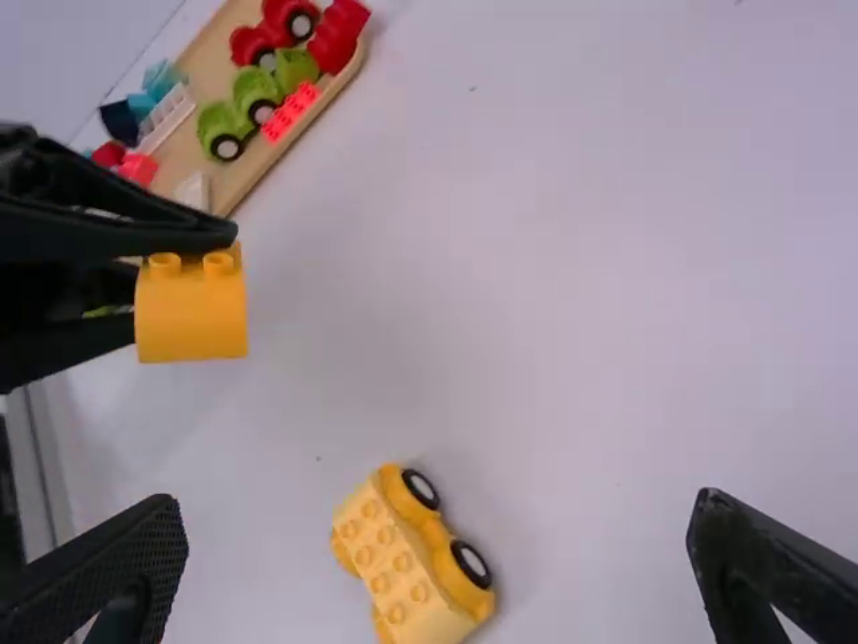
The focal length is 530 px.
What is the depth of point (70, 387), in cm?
50.9
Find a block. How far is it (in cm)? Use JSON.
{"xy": [189, 298], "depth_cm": 16.3}
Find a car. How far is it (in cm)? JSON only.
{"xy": [224, 128], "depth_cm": 47.4}
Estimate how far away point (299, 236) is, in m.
0.42
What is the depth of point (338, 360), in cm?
36.3
